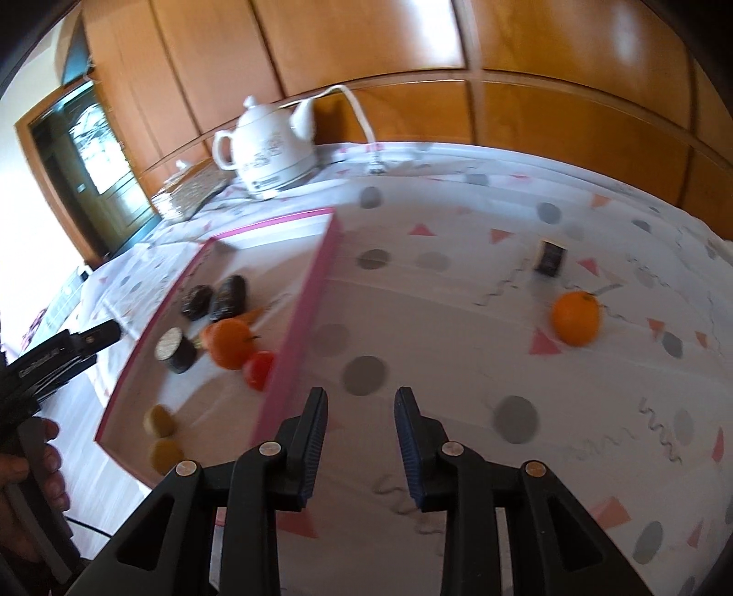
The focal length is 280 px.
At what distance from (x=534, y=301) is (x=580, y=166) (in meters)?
0.307

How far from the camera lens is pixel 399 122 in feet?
1.290

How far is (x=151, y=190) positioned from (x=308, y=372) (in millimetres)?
1489

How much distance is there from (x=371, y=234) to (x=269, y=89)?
0.474 m

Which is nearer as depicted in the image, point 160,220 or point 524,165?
point 524,165

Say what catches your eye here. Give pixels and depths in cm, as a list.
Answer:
- tray [300, 312]: 19.6 cm

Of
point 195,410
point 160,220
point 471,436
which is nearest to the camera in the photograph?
point 471,436

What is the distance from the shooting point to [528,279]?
8.22 inches

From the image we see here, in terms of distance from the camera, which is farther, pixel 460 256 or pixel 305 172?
pixel 305 172

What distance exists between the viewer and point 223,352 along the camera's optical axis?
0.600 ft

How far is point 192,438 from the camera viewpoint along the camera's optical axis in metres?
0.171

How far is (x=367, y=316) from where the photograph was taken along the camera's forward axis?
8.45 inches

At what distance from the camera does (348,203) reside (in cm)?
33.2

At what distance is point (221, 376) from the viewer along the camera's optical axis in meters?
0.203

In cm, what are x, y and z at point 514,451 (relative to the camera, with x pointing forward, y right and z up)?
(12.9, 8.6, -7.4)

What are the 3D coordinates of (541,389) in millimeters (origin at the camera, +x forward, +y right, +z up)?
(148, 115, -45)

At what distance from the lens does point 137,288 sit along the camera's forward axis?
1.261ft

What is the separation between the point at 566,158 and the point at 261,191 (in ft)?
1.683
